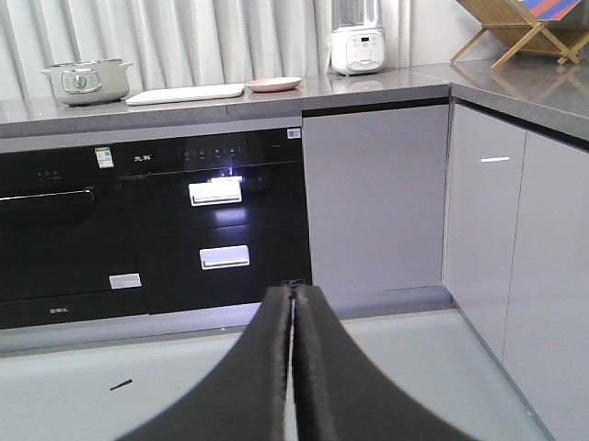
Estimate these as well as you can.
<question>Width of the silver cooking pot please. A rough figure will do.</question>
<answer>Roughly 14 cm.</answer>
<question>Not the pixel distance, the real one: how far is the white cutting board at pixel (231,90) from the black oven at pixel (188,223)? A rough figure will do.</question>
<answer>Roughly 48 cm.</answer>
